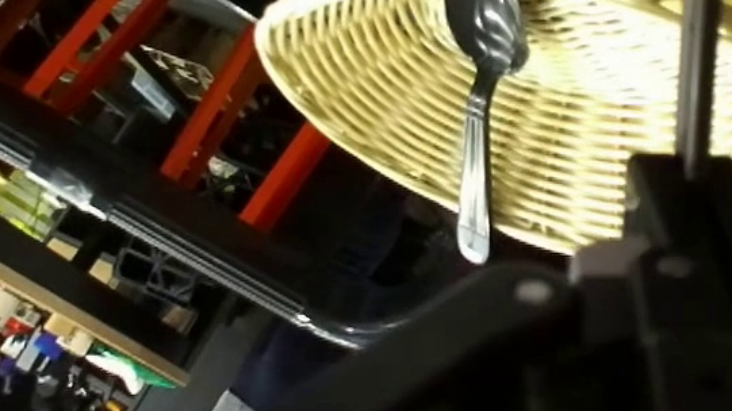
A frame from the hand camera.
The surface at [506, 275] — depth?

12.1 cm

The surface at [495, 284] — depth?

12.0 cm

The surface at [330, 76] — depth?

39.7 cm

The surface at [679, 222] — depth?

13.8 cm

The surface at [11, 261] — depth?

244.2 cm

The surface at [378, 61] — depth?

39.7 cm

